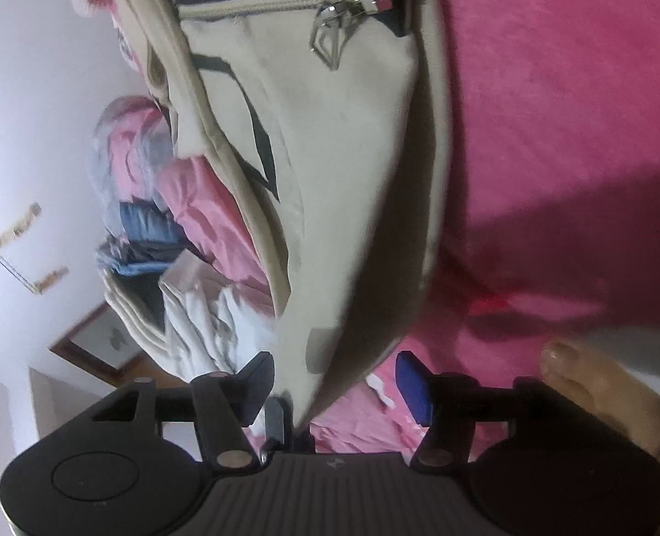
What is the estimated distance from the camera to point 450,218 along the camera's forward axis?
0.11 meters

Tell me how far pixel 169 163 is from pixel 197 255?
15.7 centimetres

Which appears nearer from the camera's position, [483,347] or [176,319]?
[483,347]

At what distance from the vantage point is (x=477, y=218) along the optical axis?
10.6cm

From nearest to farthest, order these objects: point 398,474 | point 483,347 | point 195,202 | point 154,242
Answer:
point 398,474, point 483,347, point 195,202, point 154,242

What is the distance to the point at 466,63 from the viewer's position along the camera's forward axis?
67 mm

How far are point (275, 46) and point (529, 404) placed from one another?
0.14 m

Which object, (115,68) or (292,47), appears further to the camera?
(115,68)

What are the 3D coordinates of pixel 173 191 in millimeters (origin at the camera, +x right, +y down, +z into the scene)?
(-244, -121, 491)

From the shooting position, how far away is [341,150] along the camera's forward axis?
11.5 cm

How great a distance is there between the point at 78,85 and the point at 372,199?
5.821 ft

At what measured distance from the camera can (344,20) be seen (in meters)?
0.08

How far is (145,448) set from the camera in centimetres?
5.3

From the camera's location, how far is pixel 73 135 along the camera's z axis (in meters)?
1.26

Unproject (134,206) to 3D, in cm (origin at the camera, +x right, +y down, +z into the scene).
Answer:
(-38.5, -12.3, 59.6)

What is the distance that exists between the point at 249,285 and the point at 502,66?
0.42 meters

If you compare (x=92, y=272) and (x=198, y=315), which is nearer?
(x=198, y=315)

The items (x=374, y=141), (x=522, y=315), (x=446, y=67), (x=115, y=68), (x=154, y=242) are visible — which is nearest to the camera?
(x=446, y=67)

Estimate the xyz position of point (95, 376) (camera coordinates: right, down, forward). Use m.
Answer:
(-1.961, 0.889, 2.284)

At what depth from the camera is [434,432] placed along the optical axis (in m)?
0.06

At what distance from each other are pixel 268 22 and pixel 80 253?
85.19 inches

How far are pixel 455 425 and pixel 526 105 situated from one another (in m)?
0.07

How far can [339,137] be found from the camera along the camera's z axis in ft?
0.37
